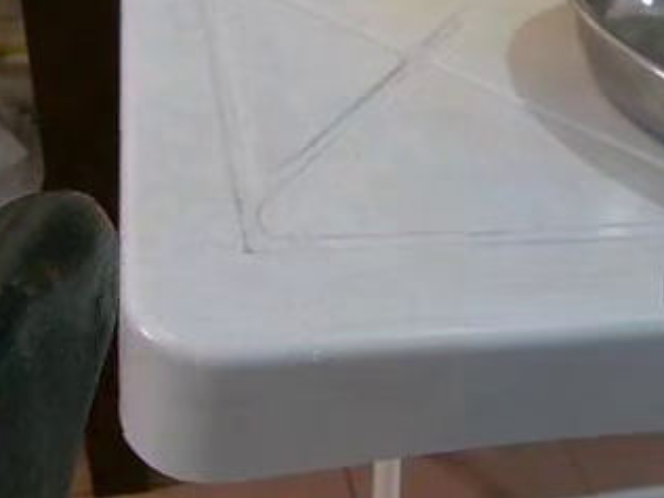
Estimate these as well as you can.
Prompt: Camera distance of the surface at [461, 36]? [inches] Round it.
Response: 12 inches.

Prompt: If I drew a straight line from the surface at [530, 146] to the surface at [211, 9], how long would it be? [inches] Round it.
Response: 5 inches.

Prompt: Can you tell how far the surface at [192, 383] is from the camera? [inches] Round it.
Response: 7 inches.

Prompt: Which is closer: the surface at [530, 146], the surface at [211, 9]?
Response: The surface at [530, 146].

